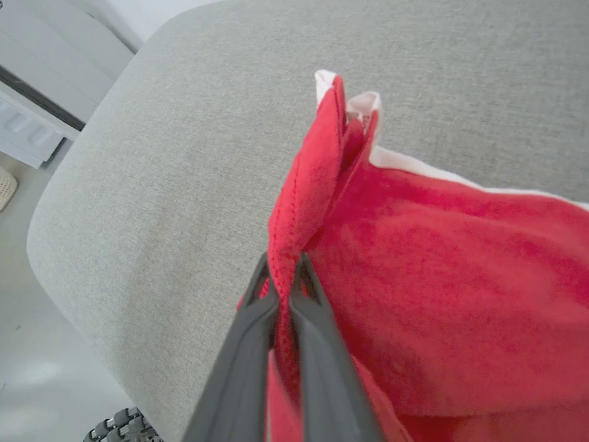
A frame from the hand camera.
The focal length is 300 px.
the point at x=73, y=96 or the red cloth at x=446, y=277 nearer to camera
I'd say the red cloth at x=446, y=277.

